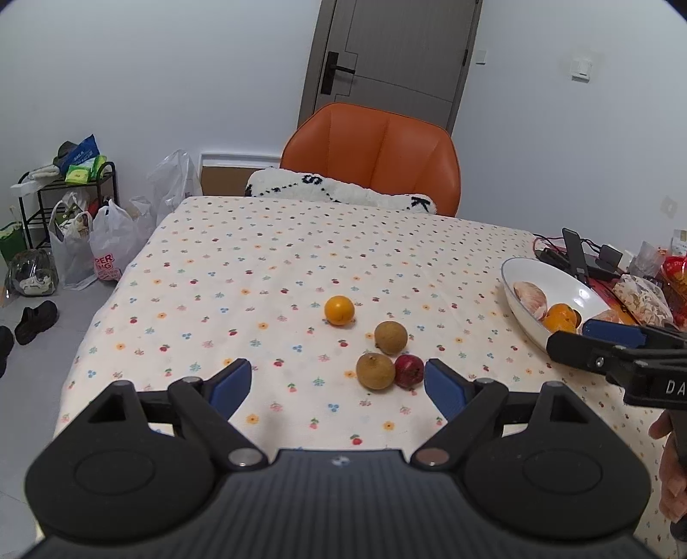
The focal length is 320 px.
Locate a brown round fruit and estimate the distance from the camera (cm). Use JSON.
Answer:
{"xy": [391, 338], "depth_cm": 24.5}

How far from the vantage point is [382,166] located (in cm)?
82.6

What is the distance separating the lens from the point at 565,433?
55 millimetres

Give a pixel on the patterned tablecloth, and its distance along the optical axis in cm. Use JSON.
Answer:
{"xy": [266, 267], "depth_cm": 32.3}

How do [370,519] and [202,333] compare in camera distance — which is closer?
[370,519]

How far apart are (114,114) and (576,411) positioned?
6.268ft

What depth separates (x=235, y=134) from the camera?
4.748 ft

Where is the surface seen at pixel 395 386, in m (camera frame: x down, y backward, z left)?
(0.073, -0.227, -0.041)

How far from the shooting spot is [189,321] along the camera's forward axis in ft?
0.78

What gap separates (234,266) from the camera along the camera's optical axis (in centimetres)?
31.3

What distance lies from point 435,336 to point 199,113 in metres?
1.61

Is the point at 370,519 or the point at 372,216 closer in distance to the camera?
the point at 370,519

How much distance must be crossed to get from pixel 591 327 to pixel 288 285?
266 mm

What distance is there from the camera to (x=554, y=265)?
491 millimetres

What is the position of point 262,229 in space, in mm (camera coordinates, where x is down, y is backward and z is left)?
(-73, -391, 97)

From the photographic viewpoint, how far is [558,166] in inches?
38.22

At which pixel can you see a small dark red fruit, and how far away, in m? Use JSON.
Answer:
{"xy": [409, 371], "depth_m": 0.218}

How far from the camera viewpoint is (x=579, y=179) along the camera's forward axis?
0.88 metres

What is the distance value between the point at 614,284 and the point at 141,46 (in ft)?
6.78

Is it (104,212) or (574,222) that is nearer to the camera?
(574,222)
